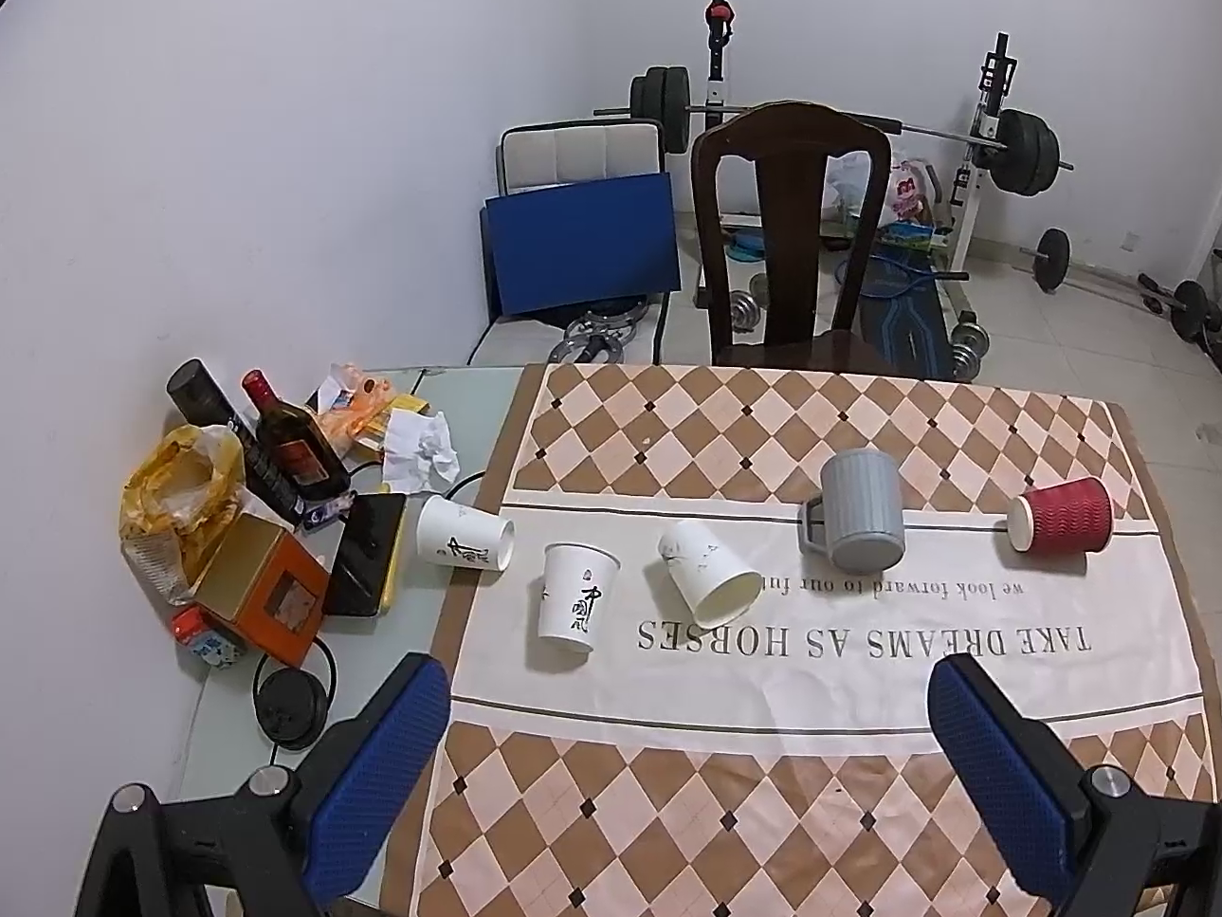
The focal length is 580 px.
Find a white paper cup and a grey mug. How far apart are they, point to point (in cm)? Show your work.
White paper cup: at (577, 594), depth ≈ 51.8 cm
Grey mug: at (857, 508), depth ≈ 54.6 cm
Gap across the image ≈ 27.5 cm
Depth gap = 54.6 - 51.8 = 2.8 cm
Total distance = sqrt(gap across the image^2 + depth gap^2) = sqrt(27.5^2 + 2.8^2) = 27.6 cm
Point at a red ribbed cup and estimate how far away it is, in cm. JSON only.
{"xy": [1061, 516], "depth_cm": 54.2}
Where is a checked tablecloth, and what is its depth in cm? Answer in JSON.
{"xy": [776, 793], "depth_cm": 45.8}
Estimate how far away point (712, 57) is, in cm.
160.3
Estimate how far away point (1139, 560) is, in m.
0.573
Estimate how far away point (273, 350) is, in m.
0.613
